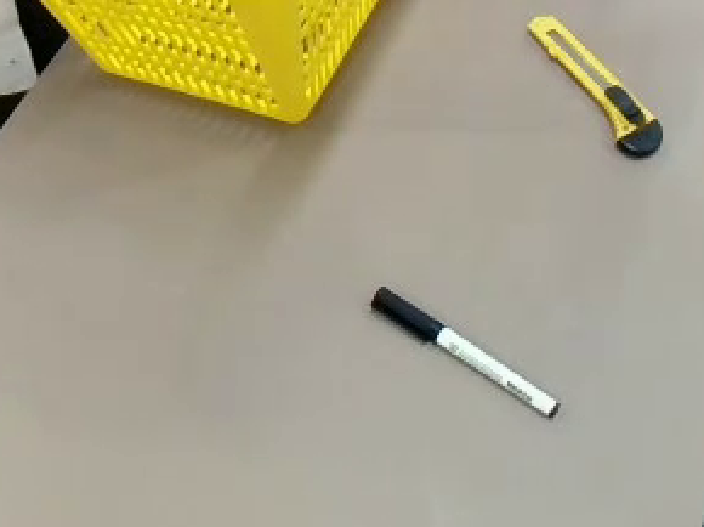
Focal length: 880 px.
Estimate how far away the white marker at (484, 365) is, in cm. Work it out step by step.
Real size ~ 13.7 cm
Edges: (374, 295), (557, 411)
Size in the image = sqrt((557 - 374)**2 + (411 - 295)**2) = 217 px
Distance from the camera = focal length * real size / size in the image = 880 * 13.7 / 217 = 55.6 cm
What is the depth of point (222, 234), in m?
0.609
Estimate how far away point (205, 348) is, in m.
0.577
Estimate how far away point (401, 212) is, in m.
0.594
